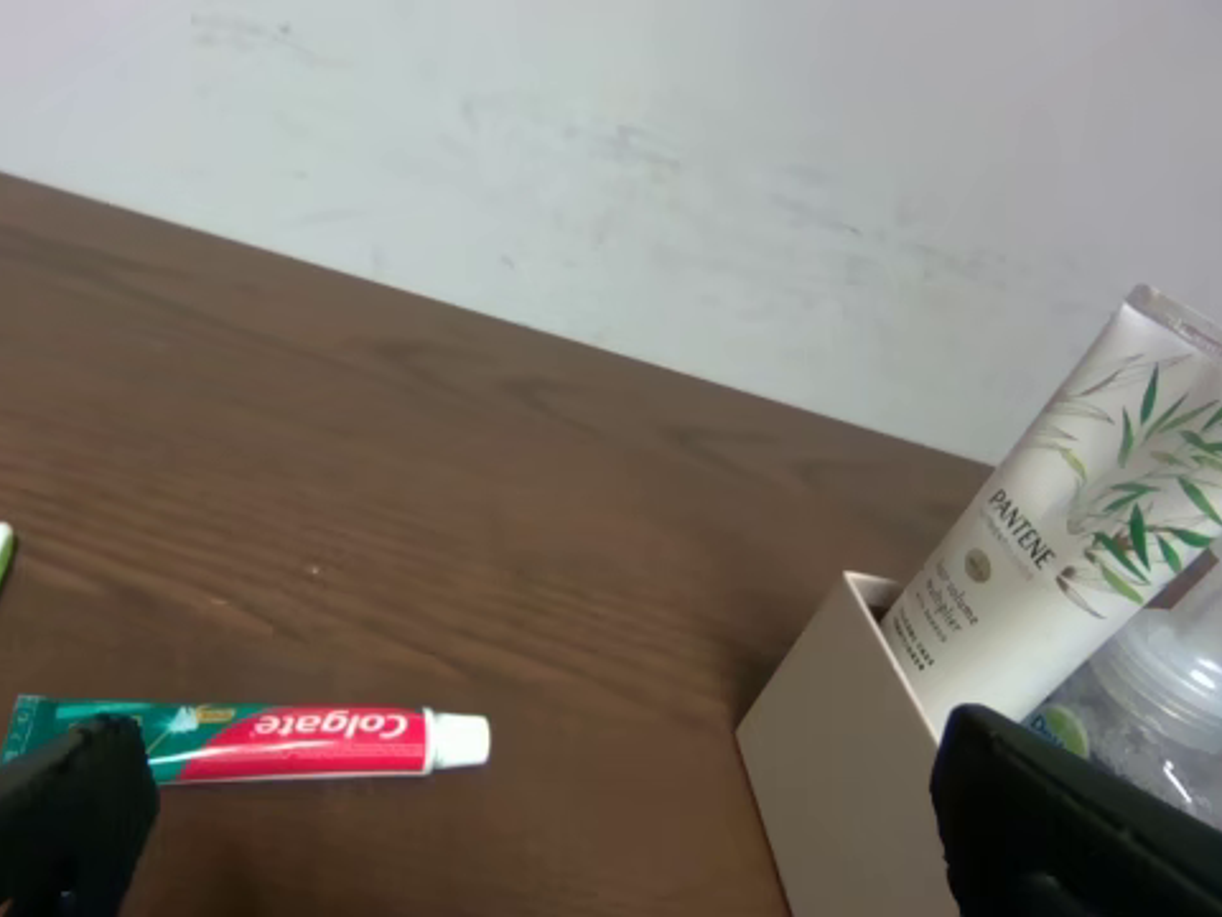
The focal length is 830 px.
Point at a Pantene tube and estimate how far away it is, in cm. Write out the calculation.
Position in the image: (1174, 424)
Edge pixels: (1004, 463), (1161, 584)
Apparent size = sqrt((1161 - 1004)^2 + (584 - 463)^2) = 198 px
Actual size: about 5.1 cm
Distance from the camera = focal length * actual size / apparent size = 830 * 5.1 / 198 = 21.4 cm
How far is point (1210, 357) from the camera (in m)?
0.205
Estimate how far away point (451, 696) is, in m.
0.312
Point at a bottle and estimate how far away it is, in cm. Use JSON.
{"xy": [1154, 711], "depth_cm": 23.7}
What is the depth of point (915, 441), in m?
0.671
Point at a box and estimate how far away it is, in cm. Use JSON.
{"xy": [836, 739], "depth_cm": 27.3}
